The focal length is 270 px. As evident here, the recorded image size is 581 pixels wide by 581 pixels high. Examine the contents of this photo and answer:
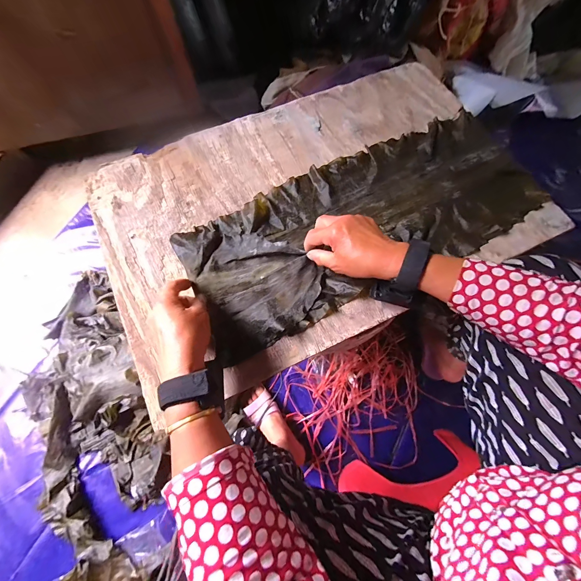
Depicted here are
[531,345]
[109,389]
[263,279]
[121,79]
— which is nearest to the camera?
[531,345]

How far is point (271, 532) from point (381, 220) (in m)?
0.415

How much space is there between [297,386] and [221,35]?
116.5cm

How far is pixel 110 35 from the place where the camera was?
65.7 centimetres

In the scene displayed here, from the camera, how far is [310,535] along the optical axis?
28.2cm

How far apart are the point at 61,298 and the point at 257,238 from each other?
2.600 feet

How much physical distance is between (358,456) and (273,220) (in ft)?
2.051

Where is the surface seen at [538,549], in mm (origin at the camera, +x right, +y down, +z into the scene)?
(192, 200, 205)

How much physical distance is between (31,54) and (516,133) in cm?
152.7

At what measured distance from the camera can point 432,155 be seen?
1.548ft

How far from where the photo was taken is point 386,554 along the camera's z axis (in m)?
0.302

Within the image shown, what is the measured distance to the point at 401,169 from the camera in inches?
18.36

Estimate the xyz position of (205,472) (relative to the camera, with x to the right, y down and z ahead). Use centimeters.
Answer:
(-7.3, 15.8, 23.0)

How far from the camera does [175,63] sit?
29.12 inches

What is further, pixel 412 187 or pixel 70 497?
pixel 70 497

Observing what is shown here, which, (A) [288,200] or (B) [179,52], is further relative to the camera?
(B) [179,52]

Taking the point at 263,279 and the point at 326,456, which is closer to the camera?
the point at 263,279

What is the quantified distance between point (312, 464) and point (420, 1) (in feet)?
3.937

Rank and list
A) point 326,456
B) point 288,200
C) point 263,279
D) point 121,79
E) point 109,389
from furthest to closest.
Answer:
point 121,79 → point 326,456 → point 109,389 → point 288,200 → point 263,279

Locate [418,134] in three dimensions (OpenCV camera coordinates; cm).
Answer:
(23.7, -28.8, 49.1)

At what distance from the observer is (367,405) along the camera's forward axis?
702mm

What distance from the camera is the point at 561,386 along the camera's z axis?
0.992 ft

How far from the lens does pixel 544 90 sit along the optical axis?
3.057 feet
